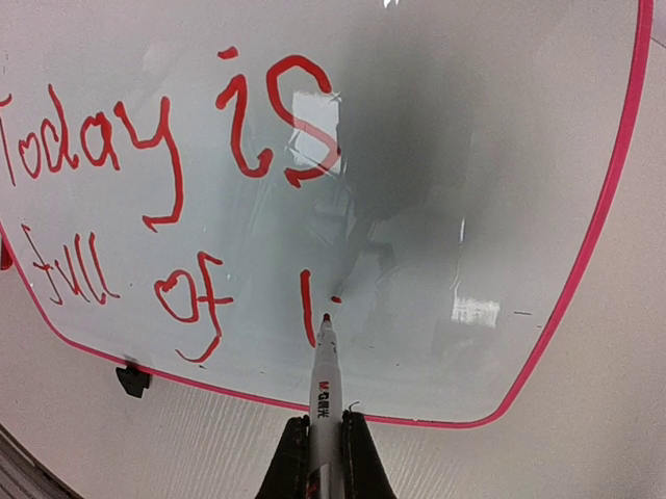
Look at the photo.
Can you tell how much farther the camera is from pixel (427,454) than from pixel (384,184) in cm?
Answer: 10.2 centimeters
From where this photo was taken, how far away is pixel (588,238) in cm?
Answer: 11.9 centimeters
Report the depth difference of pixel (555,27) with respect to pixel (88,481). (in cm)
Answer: -15.7 centimeters
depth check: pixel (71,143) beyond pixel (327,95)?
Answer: yep
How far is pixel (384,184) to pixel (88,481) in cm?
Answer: 36.7 centimeters
